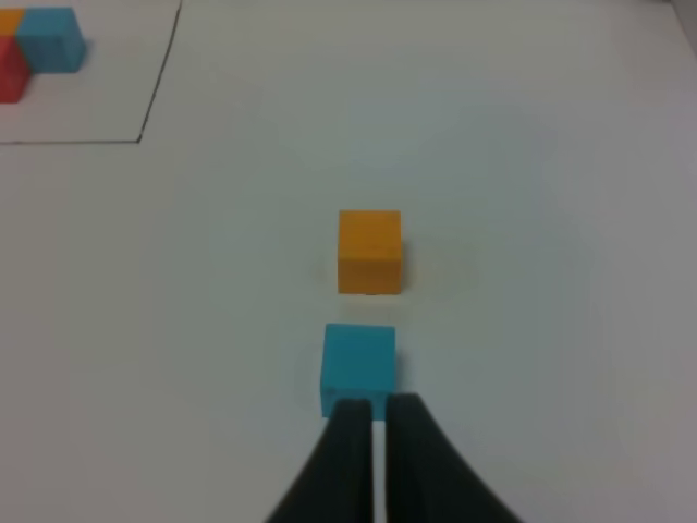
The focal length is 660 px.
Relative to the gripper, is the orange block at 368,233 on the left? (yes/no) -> no
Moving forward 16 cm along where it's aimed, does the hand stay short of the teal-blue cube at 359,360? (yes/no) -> yes
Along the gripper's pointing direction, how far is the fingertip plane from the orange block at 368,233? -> The orange block at 368,233 is 300 mm ahead.
